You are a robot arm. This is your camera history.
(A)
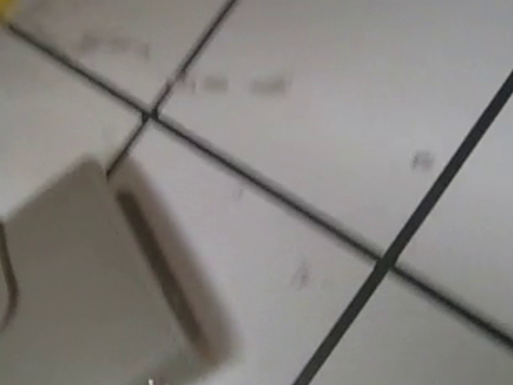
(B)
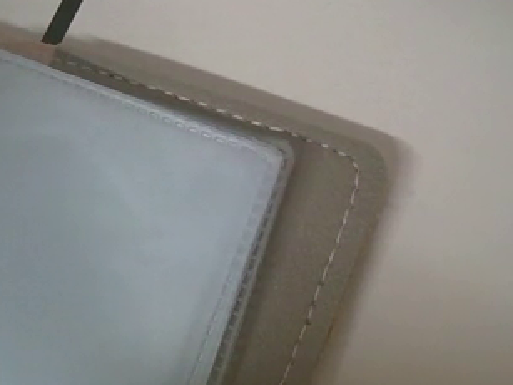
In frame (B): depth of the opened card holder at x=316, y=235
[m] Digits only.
0.098
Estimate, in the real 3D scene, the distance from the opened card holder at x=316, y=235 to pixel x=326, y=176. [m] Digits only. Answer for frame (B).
0.009
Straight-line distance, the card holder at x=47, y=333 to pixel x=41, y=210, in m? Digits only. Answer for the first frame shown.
0.042
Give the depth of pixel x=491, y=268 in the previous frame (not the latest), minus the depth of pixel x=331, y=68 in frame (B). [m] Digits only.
0.067
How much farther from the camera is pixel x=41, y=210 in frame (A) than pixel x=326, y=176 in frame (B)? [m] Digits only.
0.113
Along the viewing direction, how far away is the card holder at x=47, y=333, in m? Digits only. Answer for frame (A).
0.194
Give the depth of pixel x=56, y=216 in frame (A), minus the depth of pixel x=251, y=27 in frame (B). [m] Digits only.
0.099
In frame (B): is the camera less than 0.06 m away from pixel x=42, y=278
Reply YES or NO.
NO
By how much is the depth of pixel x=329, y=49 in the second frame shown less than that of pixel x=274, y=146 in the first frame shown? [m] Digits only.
0.102
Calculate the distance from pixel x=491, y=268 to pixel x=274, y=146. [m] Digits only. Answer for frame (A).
0.075
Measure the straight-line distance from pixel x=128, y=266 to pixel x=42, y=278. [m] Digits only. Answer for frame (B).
0.014
